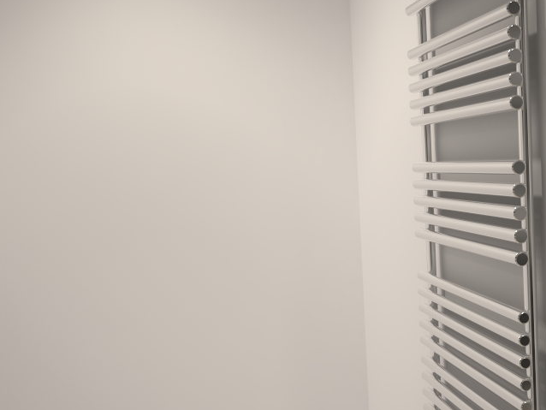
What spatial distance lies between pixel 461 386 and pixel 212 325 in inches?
38.5

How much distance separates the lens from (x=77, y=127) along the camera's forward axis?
2.13 m

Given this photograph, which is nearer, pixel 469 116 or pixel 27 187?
pixel 469 116

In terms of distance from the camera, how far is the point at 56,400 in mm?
2160

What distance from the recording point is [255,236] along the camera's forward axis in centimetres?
221

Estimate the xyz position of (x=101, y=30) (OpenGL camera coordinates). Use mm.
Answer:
(-474, 483, -2127)

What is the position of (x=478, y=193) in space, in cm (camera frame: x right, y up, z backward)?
(34, 2, -125)

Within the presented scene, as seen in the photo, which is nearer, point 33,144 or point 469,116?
point 469,116

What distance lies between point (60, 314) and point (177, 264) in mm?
351

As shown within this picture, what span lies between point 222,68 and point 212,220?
1.43 feet

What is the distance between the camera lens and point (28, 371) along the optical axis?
2.15 m

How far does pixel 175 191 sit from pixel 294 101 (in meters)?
0.43

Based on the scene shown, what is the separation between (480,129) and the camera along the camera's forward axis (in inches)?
53.1

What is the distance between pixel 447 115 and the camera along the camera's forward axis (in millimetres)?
1367

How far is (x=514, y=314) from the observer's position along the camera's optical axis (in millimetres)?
1143

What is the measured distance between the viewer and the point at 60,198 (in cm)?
214

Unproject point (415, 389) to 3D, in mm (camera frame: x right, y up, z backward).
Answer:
(345, -445, -1818)

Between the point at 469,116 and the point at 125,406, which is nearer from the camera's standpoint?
the point at 469,116

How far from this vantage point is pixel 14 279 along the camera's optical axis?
2.13m

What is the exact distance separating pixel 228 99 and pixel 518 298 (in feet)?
3.87

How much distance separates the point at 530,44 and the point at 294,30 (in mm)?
1136
